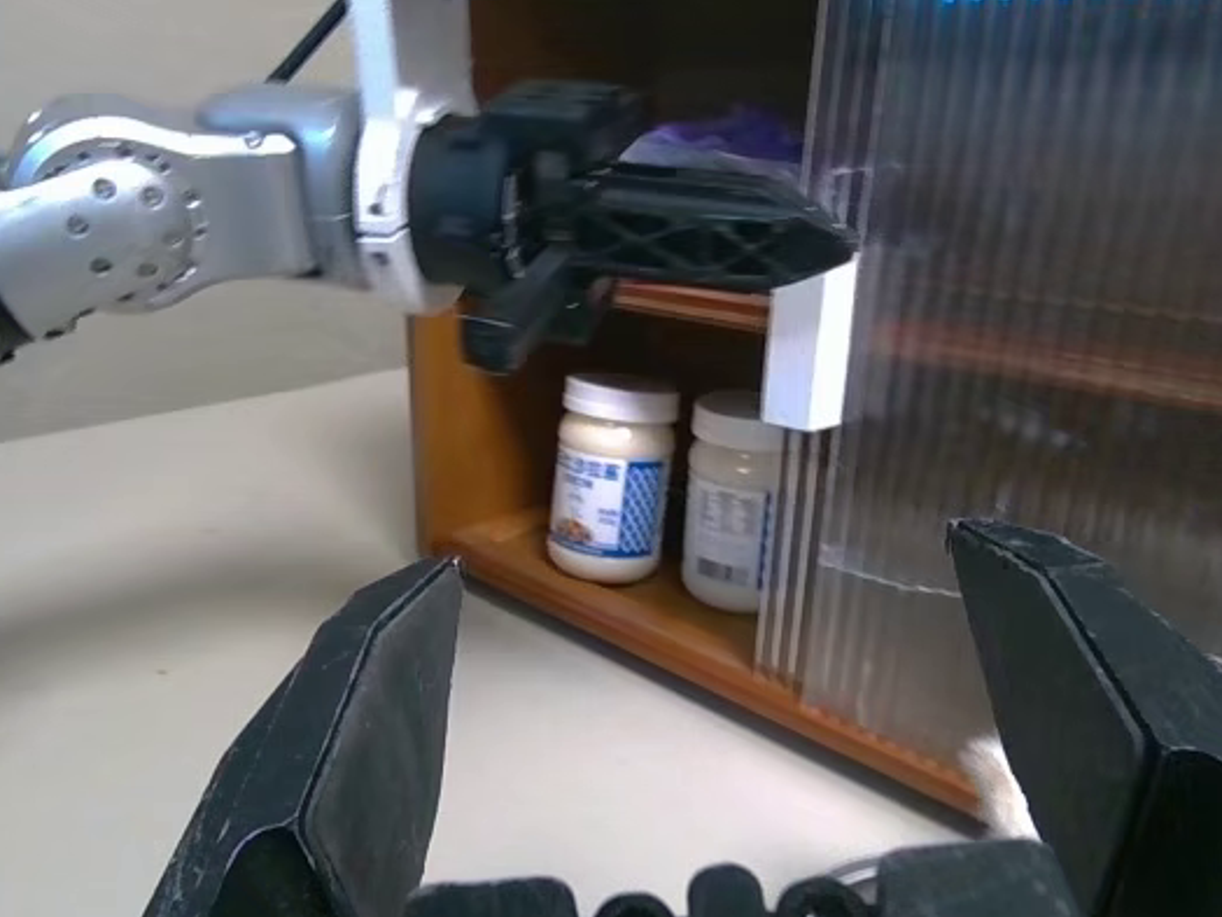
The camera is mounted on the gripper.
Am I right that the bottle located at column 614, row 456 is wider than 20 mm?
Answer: yes
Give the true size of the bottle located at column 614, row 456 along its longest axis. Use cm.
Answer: 10 cm end to end.
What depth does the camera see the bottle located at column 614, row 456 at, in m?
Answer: Somewhere near 0.41 m.
